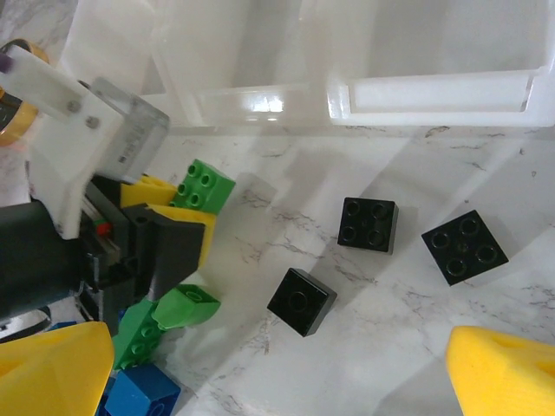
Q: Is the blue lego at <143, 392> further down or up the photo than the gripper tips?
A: down
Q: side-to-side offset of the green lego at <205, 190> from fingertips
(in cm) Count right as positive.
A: -5.4
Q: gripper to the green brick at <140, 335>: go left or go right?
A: left
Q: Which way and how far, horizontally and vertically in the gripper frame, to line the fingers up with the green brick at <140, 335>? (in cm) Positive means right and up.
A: (-10.9, -12.7)
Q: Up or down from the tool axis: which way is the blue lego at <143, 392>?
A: down
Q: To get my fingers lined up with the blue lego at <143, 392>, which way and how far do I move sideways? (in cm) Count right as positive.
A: -9.9
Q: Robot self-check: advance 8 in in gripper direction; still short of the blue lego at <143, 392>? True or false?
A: false
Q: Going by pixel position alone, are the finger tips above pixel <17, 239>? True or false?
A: false
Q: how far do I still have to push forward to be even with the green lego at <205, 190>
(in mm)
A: 158
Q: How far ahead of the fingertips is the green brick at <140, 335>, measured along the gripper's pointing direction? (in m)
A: 0.128
